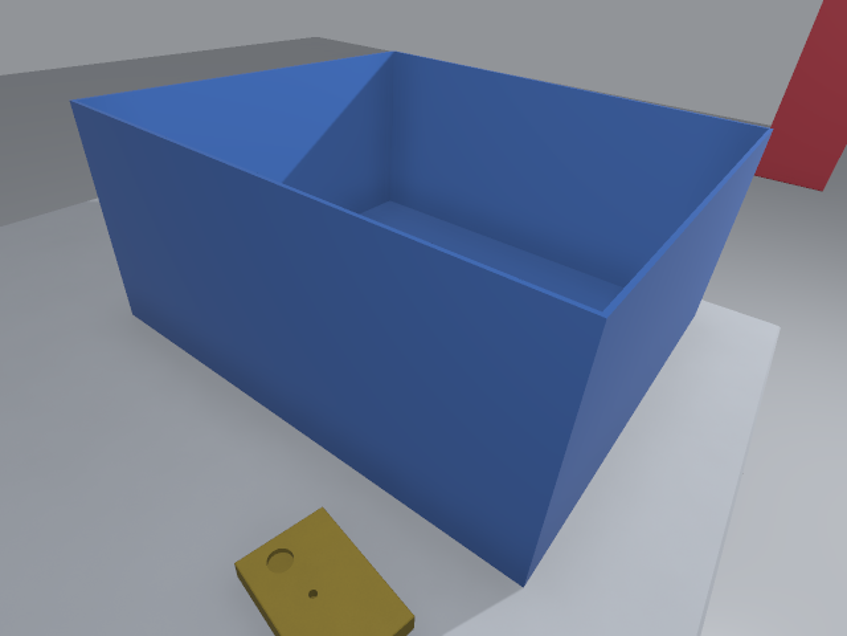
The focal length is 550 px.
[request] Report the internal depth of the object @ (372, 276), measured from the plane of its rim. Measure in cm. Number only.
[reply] 16
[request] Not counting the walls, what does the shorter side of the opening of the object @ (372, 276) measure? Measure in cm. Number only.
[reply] 31
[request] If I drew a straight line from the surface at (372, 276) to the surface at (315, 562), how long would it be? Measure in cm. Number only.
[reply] 14
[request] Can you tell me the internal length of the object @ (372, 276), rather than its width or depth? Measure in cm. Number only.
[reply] 35
